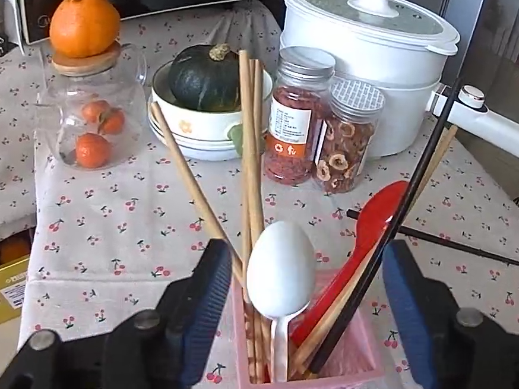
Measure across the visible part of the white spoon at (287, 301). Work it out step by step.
Actual size ≈ 2.6 cm
Edges: (250, 301), (308, 301)
Apparent size = 308 − 250 = 58 px
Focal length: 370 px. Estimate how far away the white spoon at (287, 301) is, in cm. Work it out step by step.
Depth = focal length × actual size / apparent size = 370 × 2.6 / 58 = 16.6 cm
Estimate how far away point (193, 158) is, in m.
0.413
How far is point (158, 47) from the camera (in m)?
0.553
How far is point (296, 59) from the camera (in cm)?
34.7
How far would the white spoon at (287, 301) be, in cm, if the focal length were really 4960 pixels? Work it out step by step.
Depth = focal length × actual size / apparent size = 4960 × 2.6 / 58 = 222.3 cm
